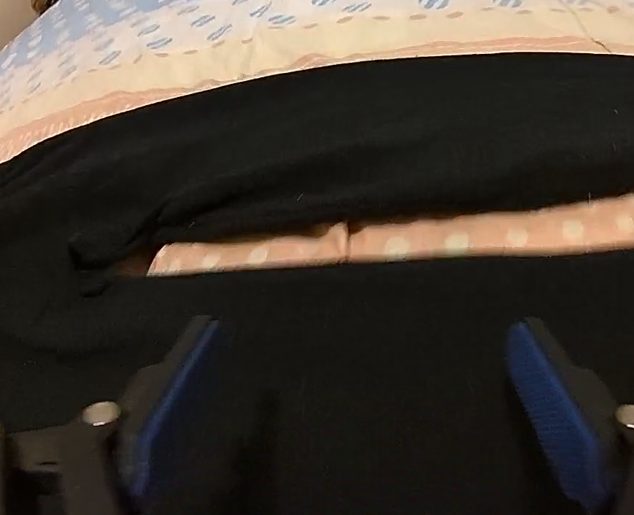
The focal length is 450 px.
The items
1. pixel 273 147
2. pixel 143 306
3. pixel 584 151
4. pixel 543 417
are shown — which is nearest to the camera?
pixel 543 417

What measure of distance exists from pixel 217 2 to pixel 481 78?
1.220ft

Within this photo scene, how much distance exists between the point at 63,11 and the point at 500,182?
97.1 cm

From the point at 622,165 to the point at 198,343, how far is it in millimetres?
168

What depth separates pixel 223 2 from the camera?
45.4 centimetres

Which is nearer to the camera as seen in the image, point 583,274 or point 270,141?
point 583,274

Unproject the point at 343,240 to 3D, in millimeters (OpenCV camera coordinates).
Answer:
(10, -7, 173)

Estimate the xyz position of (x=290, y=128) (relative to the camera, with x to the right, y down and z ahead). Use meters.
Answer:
(-0.015, -0.069, 0.236)

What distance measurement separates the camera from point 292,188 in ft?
0.625

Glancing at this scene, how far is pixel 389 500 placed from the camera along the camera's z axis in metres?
0.112

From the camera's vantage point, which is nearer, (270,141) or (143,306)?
(143,306)

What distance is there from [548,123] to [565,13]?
0.664 feet

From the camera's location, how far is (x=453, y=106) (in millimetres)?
212

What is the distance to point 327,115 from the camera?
23.6 centimetres

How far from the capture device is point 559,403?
76mm

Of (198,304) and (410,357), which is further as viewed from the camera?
(198,304)

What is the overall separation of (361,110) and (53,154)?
0.232 metres

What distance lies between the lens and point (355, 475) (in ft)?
0.390

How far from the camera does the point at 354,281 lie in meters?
0.153

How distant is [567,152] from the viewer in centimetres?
15.6

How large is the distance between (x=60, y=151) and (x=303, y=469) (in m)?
0.285

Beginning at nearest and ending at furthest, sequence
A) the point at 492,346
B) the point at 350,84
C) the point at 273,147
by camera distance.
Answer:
the point at 492,346, the point at 273,147, the point at 350,84

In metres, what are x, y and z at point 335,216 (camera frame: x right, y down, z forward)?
(0.007, -0.016, 0.176)
